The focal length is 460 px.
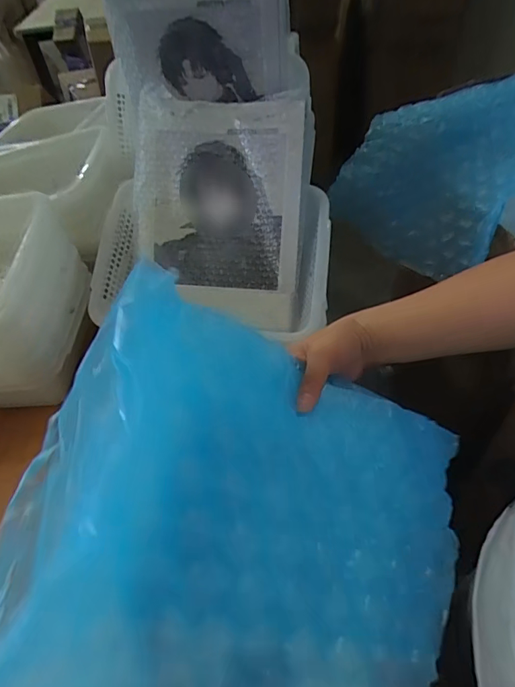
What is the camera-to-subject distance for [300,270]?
2.343ft

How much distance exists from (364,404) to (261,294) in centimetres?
34.5

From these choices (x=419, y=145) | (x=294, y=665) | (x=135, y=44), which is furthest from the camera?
(x=419, y=145)

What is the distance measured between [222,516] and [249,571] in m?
0.044

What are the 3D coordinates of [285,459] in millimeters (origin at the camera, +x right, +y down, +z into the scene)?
(21, 86, 340)

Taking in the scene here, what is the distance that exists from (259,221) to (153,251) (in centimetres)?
17.7

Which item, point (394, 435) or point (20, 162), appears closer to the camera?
point (394, 435)

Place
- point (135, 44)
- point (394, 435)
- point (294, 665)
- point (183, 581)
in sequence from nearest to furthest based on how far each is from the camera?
1. point (183, 581)
2. point (294, 665)
3. point (394, 435)
4. point (135, 44)

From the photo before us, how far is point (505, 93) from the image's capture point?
888 mm

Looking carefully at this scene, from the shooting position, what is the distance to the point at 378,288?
6.633 feet

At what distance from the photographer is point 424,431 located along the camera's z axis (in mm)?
424

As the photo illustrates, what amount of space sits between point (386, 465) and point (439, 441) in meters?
0.074

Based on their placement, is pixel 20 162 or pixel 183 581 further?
pixel 20 162

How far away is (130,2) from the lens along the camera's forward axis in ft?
2.235

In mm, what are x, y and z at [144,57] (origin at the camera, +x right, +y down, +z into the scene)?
(-179, -452, 725)

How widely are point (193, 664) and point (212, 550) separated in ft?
0.236

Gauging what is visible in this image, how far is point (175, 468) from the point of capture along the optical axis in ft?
0.940

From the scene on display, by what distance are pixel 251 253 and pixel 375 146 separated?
326mm

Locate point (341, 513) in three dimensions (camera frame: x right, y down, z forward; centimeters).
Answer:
(6.5, 13.1, 35.5)

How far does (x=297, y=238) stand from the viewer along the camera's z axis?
2.341 feet

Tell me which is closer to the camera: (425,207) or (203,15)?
(203,15)

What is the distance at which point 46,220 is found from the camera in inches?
26.90

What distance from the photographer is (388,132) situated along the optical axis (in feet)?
2.727
